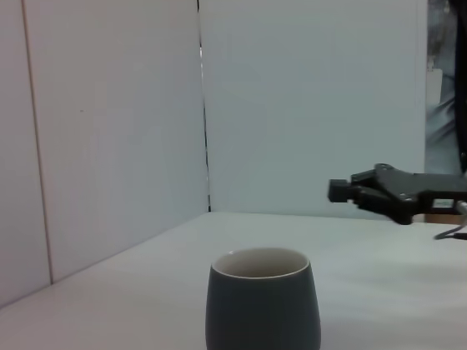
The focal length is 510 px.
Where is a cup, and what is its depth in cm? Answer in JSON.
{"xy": [263, 320], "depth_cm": 36.9}
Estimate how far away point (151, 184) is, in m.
0.799
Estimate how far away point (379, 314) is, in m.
0.502
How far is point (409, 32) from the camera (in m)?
0.799
